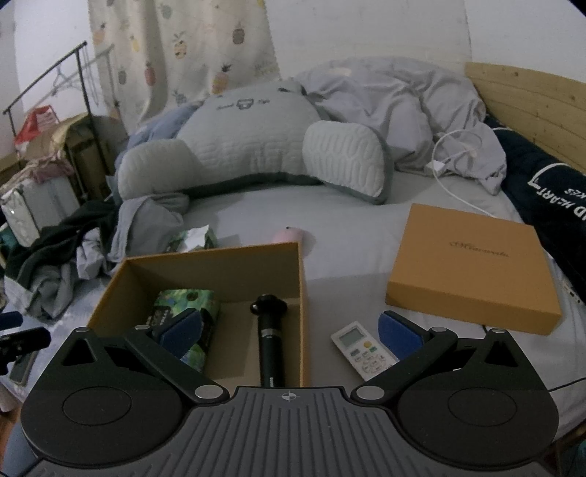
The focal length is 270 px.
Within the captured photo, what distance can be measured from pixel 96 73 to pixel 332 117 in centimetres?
142.8

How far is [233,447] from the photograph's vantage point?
40 millimetres

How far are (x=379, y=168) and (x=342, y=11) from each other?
995 mm

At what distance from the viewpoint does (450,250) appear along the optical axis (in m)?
0.382

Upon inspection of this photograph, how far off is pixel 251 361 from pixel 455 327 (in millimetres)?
286

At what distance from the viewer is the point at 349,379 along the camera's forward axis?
0.977ft

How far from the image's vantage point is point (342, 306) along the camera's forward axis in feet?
1.294

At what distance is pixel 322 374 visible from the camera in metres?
0.311

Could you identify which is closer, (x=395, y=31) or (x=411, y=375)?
(x=411, y=375)

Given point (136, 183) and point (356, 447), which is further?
point (136, 183)

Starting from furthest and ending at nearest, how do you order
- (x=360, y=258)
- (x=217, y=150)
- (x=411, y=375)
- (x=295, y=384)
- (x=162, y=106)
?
(x=162, y=106) > (x=217, y=150) > (x=360, y=258) > (x=295, y=384) > (x=411, y=375)

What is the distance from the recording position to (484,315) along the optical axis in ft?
0.994

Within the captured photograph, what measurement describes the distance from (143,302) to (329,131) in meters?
0.550

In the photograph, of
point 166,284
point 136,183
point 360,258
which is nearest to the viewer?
point 166,284

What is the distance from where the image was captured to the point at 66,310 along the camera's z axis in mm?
452

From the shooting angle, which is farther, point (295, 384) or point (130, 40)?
point (130, 40)

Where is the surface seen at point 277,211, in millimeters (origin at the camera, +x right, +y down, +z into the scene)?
(-30, -81, 655)

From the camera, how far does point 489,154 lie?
644 mm

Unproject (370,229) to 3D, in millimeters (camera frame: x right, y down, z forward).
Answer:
(161, -32, 540)

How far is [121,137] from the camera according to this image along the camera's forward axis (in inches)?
52.13

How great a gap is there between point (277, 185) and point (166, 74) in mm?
1020

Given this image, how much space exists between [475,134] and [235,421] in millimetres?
995

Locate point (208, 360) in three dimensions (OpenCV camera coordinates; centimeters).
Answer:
(-11.0, 15.7, 34.1)
